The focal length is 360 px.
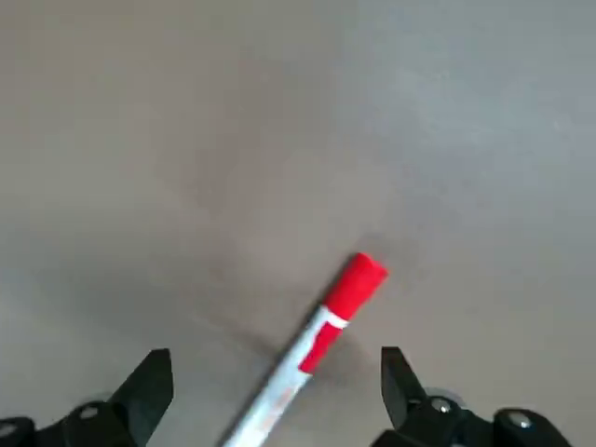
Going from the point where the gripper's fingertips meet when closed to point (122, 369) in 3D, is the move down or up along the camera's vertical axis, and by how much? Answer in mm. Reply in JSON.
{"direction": "down", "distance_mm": 22}

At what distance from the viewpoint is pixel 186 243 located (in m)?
0.180

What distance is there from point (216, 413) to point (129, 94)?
0.166 metres

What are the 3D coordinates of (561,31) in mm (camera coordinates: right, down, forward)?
(117, -87, 160)

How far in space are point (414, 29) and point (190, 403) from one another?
214mm

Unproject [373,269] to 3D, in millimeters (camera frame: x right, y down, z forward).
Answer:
(34, 20, 164)

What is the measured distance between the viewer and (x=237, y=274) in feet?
0.585

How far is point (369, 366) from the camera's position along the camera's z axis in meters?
0.177

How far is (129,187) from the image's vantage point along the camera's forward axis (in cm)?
17.9

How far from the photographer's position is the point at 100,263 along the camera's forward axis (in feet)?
0.603

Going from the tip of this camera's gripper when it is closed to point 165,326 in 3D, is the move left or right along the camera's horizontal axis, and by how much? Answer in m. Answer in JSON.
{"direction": "left", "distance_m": 0.060}

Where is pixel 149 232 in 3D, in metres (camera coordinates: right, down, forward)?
(-0.075, 0.004, 0.181)

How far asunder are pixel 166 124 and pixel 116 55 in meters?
0.040

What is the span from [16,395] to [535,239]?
0.280 meters

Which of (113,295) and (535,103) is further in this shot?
(113,295)

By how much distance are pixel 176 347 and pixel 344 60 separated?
16.4 centimetres

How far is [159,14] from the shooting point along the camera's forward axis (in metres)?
0.169

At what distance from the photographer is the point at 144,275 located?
18.3 cm

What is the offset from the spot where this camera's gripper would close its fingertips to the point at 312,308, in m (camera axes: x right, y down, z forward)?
(0.015, -0.014, 0.021)

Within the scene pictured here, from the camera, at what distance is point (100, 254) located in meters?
0.183

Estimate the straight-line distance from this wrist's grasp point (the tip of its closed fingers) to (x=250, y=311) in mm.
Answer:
30

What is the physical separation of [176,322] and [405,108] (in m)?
0.154

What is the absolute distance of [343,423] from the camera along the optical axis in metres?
0.180
